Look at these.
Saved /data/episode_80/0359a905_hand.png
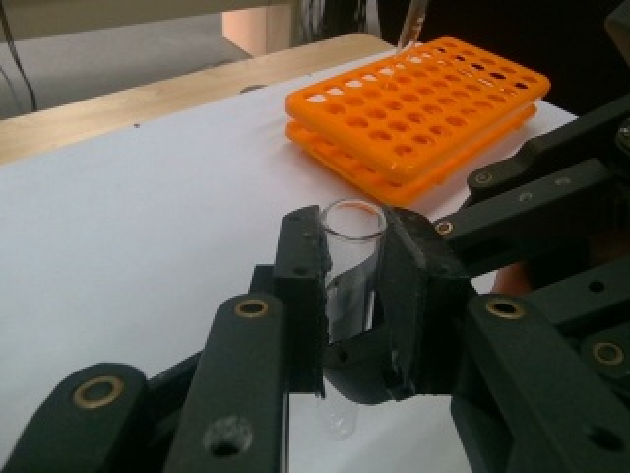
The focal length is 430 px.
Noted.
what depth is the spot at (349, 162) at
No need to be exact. 33 centimetres.
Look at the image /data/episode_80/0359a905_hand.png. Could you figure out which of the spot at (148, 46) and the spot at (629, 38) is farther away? The spot at (148, 46).
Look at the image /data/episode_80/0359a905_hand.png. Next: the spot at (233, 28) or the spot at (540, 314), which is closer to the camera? The spot at (540, 314).
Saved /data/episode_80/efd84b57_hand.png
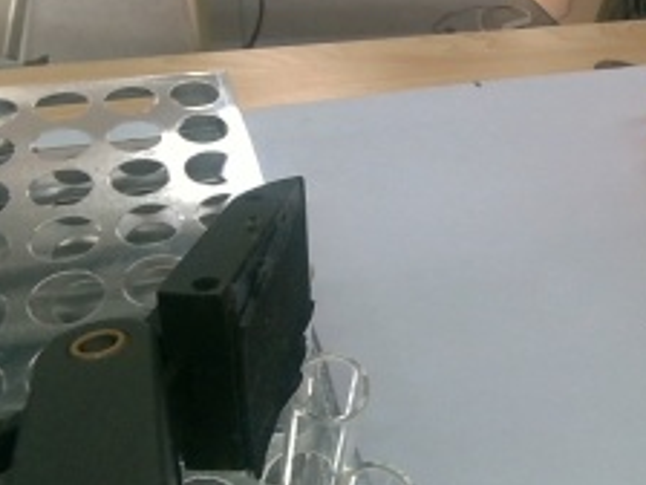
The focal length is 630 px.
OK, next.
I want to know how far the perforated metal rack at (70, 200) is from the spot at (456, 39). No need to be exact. 37 centimetres.
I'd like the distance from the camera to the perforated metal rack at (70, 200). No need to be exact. 21 centimetres.
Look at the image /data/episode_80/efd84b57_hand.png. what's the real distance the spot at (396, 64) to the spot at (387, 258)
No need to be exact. 21 centimetres.
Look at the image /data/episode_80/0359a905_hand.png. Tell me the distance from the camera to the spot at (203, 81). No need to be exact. 48 centimetres.
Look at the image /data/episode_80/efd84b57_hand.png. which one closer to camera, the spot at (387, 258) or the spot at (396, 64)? The spot at (387, 258).
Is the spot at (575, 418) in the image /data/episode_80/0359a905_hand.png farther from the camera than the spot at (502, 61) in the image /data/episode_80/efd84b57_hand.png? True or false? False.
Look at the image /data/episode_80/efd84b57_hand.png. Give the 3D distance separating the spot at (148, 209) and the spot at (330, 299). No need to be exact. 10 centimetres.
